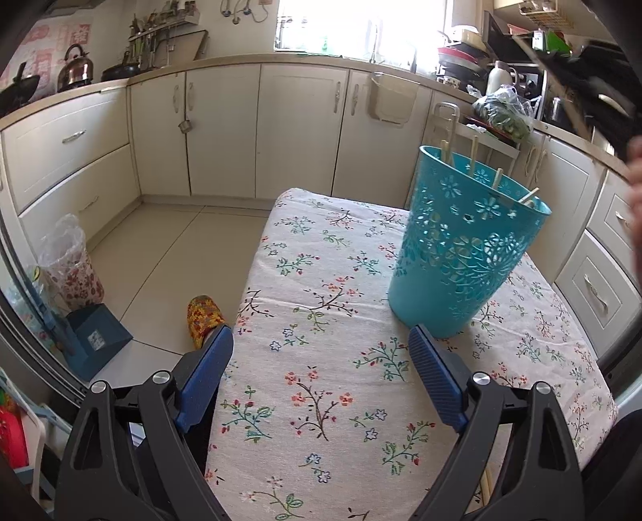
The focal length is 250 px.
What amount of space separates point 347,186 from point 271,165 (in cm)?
37.0

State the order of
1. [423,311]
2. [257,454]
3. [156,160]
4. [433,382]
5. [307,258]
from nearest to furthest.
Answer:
[433,382] → [257,454] → [423,311] → [307,258] → [156,160]

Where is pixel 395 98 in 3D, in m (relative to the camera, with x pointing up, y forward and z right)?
(0.612, 0.755, 0.287)

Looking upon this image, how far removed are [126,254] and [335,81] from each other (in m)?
1.172

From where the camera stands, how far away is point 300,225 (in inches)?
13.67

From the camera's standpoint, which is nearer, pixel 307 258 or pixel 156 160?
pixel 307 258

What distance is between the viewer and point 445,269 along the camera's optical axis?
6.93 inches

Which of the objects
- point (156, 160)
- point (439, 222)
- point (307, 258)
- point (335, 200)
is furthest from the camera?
point (156, 160)

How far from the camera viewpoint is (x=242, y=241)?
1027 millimetres

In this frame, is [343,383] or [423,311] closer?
[343,383]

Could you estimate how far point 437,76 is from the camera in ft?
3.277

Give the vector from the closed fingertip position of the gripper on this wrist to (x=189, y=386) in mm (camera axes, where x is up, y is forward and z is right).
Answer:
(-7, -64, -43)

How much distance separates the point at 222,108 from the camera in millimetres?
890

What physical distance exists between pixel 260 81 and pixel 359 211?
2.792 ft

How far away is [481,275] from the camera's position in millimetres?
161

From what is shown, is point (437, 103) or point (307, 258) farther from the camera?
point (437, 103)

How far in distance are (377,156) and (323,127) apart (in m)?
0.273

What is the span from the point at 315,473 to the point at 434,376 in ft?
0.365

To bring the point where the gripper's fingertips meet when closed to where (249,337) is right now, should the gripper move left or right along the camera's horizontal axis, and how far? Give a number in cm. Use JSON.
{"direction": "left", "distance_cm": 5.9}

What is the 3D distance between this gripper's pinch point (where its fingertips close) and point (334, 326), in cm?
9.7

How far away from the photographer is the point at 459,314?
7.62 inches

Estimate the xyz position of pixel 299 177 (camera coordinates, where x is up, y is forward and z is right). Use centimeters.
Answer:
(39.0, 111.2, -9.2)

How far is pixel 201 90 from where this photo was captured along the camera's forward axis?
822mm

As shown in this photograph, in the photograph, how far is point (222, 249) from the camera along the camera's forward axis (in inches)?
38.26

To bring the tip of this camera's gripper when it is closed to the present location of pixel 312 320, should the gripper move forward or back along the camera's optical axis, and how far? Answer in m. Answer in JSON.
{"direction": "forward", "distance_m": 0.095}

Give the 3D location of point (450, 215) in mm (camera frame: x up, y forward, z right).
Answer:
(32, 155, 92)

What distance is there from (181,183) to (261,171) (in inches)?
17.86
